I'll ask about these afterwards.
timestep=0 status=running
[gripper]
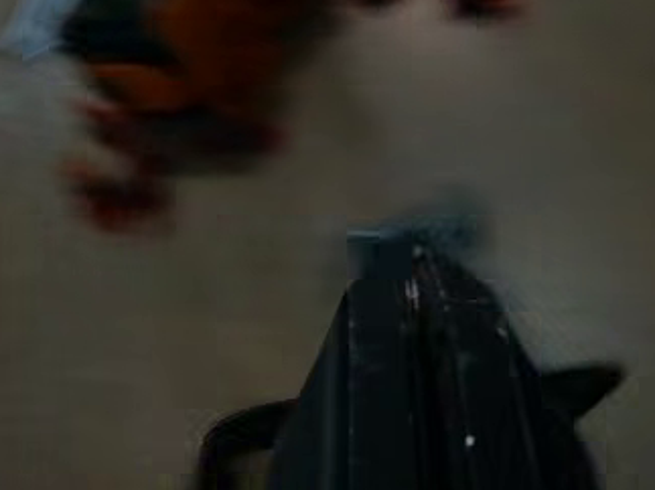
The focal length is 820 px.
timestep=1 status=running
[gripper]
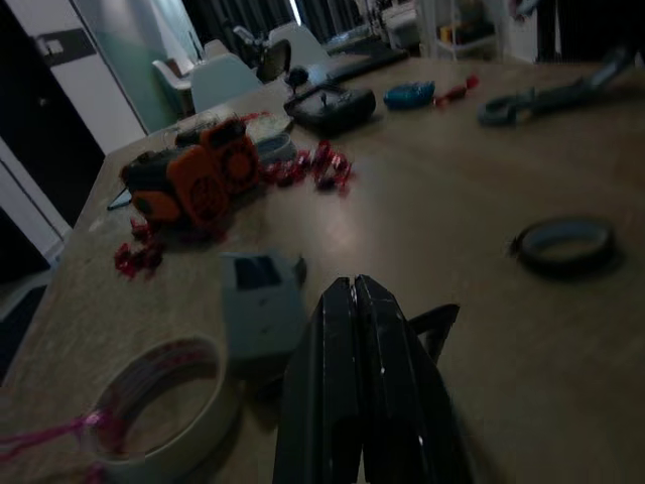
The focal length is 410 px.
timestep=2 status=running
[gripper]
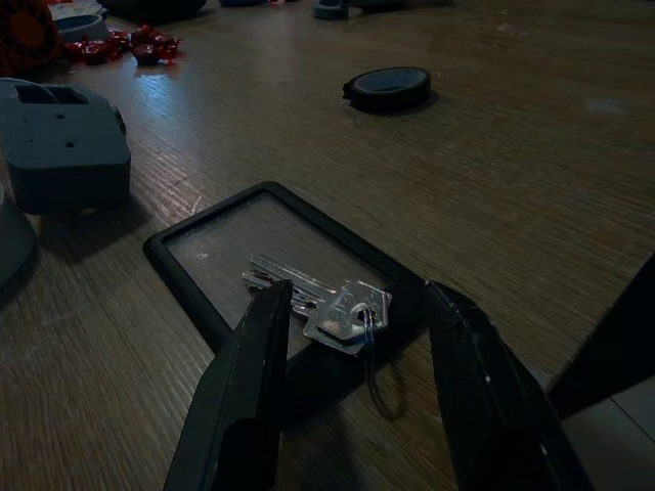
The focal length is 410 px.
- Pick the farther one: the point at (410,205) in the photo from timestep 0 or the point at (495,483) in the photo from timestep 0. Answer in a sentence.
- Of the point at (410,205) in the photo from timestep 0 and the point at (495,483) in the photo from timestep 0, the more remote from the camera is the point at (410,205) in the photo from timestep 0.
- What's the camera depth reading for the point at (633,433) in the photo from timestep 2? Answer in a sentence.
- Measured from the camera, the point at (633,433) in the photo from timestep 2 is 0.805 meters away.
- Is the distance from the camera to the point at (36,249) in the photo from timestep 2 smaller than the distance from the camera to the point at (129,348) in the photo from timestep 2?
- Nope.
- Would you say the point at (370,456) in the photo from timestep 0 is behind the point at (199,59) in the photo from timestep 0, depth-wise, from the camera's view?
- Nope.
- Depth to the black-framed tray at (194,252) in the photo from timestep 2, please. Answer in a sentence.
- The distance between the lens and the black-framed tray at (194,252) in the photo from timestep 2 is 0.168 meters.
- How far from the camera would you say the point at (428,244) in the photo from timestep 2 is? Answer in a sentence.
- The estimated depth of the point at (428,244) in the photo from timestep 2 from the camera is 0.161 meters.
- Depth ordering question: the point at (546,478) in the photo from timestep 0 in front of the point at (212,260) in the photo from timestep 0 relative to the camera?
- Yep.
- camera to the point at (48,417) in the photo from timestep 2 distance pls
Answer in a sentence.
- The estimated depth of the point at (48,417) in the photo from timestep 2 from the camera is 0.120 meters.
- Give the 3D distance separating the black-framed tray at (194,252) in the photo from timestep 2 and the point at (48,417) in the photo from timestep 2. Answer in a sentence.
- As the crow flies, the black-framed tray at (194,252) in the photo from timestep 2 to the point at (48,417) in the photo from timestep 2 is 0.074 meters.
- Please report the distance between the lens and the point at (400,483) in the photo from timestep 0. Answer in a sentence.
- The distance between the camera and the point at (400,483) in the photo from timestep 0 comes out to 0.068 meters.
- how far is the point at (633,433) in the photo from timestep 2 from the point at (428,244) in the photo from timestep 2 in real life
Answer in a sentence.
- The distance of the point at (428,244) in the photo from timestep 2 from the point at (633,433) in the photo from timestep 2 is about 0.939 meters.
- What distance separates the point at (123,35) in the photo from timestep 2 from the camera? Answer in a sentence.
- The image puts the point at (123,35) in the photo from timestep 2 at a depth of 0.439 meters.
